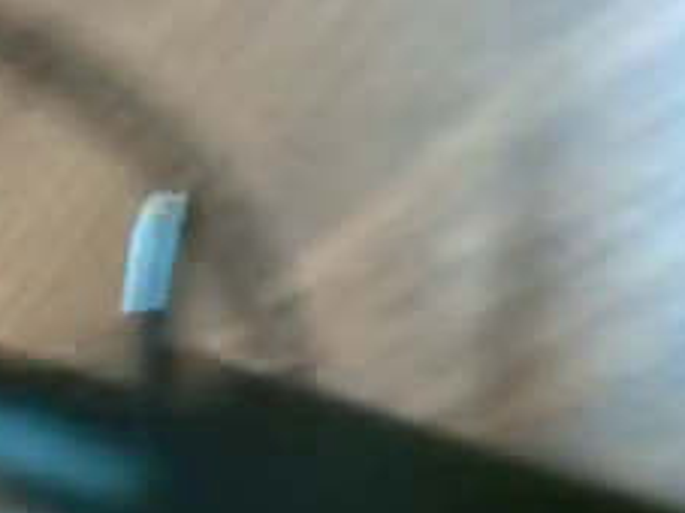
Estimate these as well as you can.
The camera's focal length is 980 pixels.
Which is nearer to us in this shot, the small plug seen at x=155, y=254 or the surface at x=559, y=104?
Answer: The surface at x=559, y=104
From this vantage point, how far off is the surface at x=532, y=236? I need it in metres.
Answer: 0.176 metres
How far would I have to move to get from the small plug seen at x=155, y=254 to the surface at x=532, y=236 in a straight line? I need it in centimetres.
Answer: 8.9 centimetres
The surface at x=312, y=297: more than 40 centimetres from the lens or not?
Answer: No
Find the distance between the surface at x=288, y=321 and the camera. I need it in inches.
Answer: 8.0 inches
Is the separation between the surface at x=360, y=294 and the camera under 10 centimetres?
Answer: No
